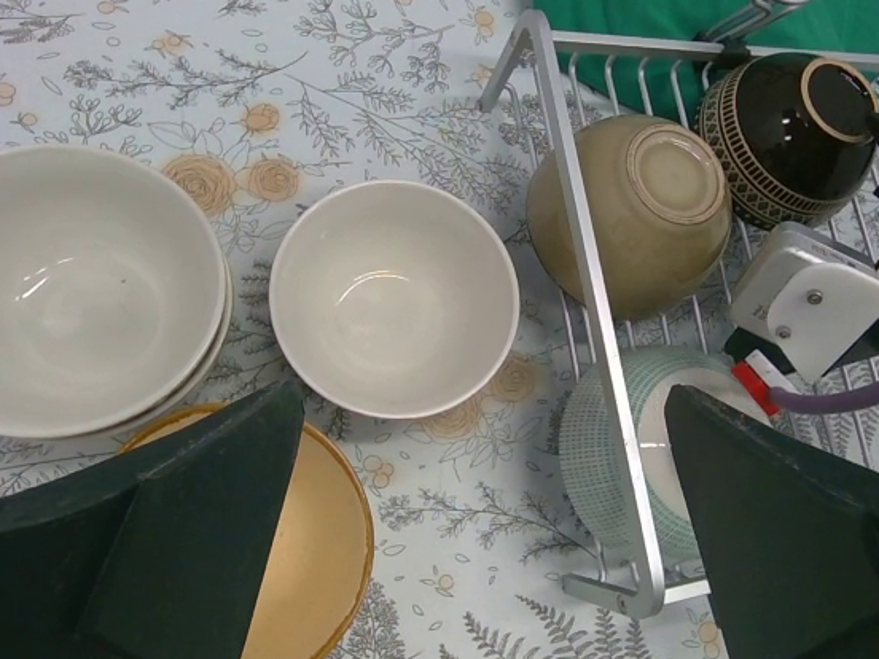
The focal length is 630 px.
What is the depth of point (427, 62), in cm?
39.9
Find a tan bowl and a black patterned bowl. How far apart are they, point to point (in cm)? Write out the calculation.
Tan bowl: pixel (316, 580), depth ~ 26.0 cm
Black patterned bowl: pixel (782, 121), depth ~ 34.3 cm
Gap across the image ~ 32.1 cm
Depth gap = 34.3 - 26.0 = 8.3 cm
Distance = sqrt(gap across the image**2 + depth gap**2) = sqrt(32.1**2 + 8.3**2) = 33.2 cm
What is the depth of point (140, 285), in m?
0.29
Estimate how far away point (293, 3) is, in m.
0.38
